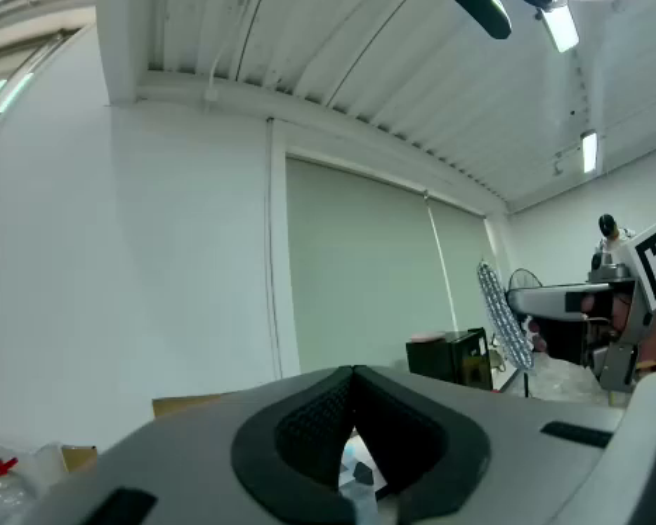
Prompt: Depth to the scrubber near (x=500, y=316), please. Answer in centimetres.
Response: Approximately 17 cm

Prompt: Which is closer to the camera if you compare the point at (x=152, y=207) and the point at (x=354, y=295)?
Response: The point at (x=152, y=207)

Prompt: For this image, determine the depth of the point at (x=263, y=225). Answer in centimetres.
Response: Approximately 116 cm

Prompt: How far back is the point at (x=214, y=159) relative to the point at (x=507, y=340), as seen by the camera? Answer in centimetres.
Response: Approximately 94 cm

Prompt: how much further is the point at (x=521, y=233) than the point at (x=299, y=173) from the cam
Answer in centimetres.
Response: Approximately 177 cm

